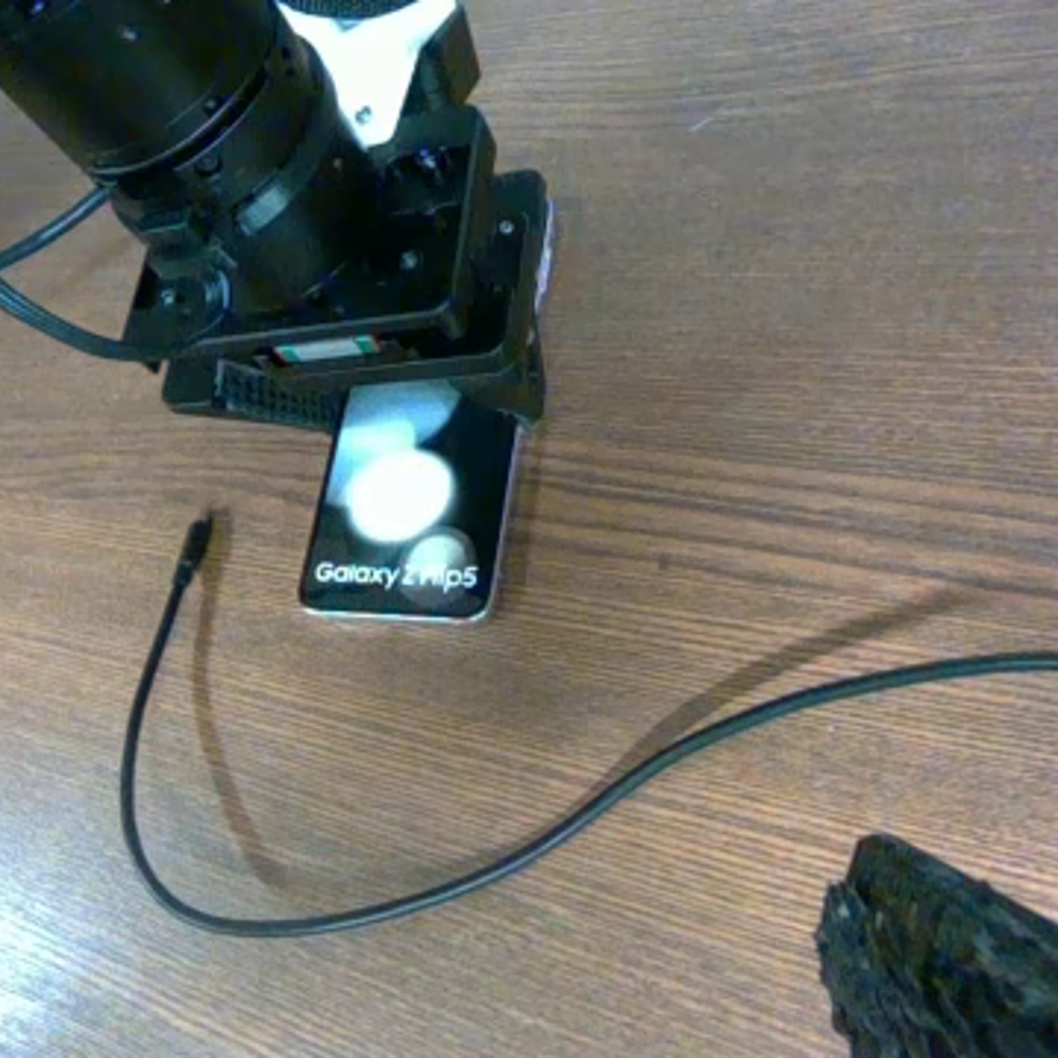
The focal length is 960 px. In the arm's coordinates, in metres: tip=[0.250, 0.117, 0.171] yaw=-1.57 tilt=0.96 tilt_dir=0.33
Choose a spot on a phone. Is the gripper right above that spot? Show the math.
Phone: pixel (421, 465)
Going straight down, the gripper lands at: (685, 950)
Gap right in the image ≈ -0.066 m
Gap up in the image ≈ 0.149 m
Image right, in the arm's axes = (cos(yaw), sin(yaw)) = (cos(-1.57), sin(-1.57)) = (0.001, -1.000)
Image up, in the arm's axes = (-sin(yaw), cos(yaw)) = (1.000, 0.001)
Move = gap right * image right + gap up * image up = -0.066 * (0.001, -1.000) + 0.149 * (1.000, 0.001) = (0.149, 0.066) m
Goal = tip + move = (0.250, 0.117) + (0.149, 0.066) = (0.399, 0.183) m
Length of the move = sqrt(0.149^2 + 0.066^2) = 0.163 m
Lined up (within 0.02 m)? 0.163 >= 0.02, so no
